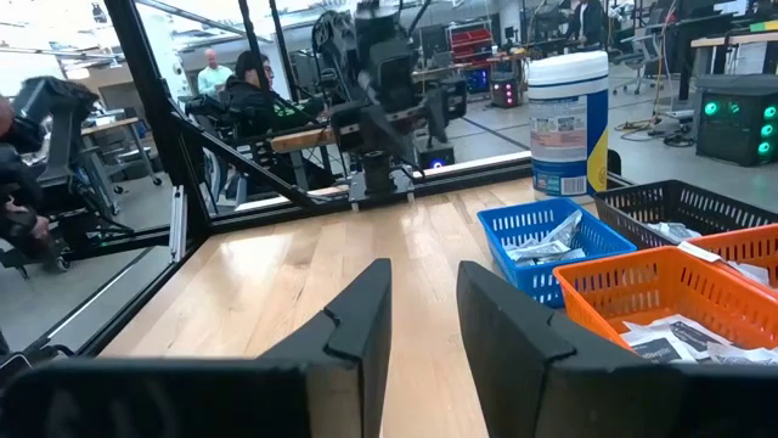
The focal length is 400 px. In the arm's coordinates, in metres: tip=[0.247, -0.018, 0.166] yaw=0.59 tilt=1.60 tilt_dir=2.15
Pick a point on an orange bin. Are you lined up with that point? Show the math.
Orange bin: at (641, 286)
Going straight down, the gripper lands: below the picture
Gap right in the picture ≈ 0.200 m
Gap up in the picture ≈ 0.226 m
Picture right, in the arm's axes = (cos(yaw), sin(yaw)) = (cos(0.59), sin(0.59)) = (0.831, 0.556)
Picture up, in the arm's axes = (-sin(yaw), cos(yaw)) = (-0.556, 0.831)
Move = gap right × picture right + gap up × picture up = 0.200 × (0.831, 0.556) + 0.226 × (-0.556, 0.831) = (0.041, 0.299) m
New position = tip + move = (0.247, -0.018) + (0.041, 0.299) = (0.288, 0.281) m
Distance to move = √(0.041² + 0.299²) = 0.302 m
Lined up (within 0.02 m)? 0.302 ≥ 0.02, so no
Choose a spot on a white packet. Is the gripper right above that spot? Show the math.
White packet: at (654, 344)
Going straight down, the gripper lands: below the picture
Gap right in the picture ≈ 0.172 m
Gap up in the picture ≈ 0.162 m
Picture right, in the arm's axes = (cos(yaw), sin(yaw)) = (cos(0.59), sin(0.59)) = (0.831, 0.556)
Picture up, in the arm's axes = (-sin(yaw), cos(yaw)) = (-0.556, 0.831)
Move = gap right × picture right + gap up × picture up = 0.172 × (0.831, 0.556) + 0.162 × (-0.556, 0.831) = (0.053, 0.230) m
New position = tip + move = (0.247, -0.018) + (0.053, 0.230) = (0.300, 0.212) m
Distance to move = √(0.053² + 0.230²) = 0.236 m
Lined up (within 0.02 m)? 0.236 ≥ 0.02, so no
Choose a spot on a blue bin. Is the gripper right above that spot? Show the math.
Blue bin: at (525, 220)
Going straight down, the gripper lands: below the picture
Gap right in the picture ≈ 0.144 m
Gap up in the picture ≈ 0.380 m
Picture right, in the arm's axes = (cos(yaw), sin(yaw)) = (cos(0.59), sin(0.59)) = (0.831, 0.556)
Picture up, in the arm's axes = (-sin(yaw), cos(yaw)) = (-0.556, 0.831)
Move = gap right × picture right + gap up × picture up = 0.144 × (0.831, 0.556) + 0.380 × (-0.556, 0.831) = (-0.092, 0.396) m
New position = tip + move = (0.247, -0.018) + (-0.092, 0.396) = (0.155, 0.378) m
Distance to move = √((-0.092)² + 0.396²) = 0.407 m
Lined up (within 0.02 m)? 0.407 ≥ 0.02, so no
